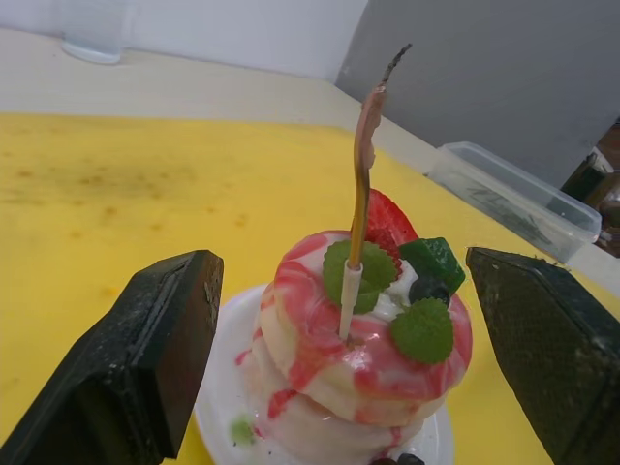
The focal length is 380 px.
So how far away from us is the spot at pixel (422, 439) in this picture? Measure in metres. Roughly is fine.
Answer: 0.16 metres
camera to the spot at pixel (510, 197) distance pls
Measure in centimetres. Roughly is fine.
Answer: 46 centimetres
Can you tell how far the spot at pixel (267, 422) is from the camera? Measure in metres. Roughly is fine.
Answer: 0.13 metres
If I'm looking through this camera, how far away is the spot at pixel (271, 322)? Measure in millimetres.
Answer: 129 millimetres
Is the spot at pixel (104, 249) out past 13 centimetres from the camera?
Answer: Yes
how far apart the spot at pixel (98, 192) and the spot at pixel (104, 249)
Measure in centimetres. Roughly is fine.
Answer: 5 centimetres
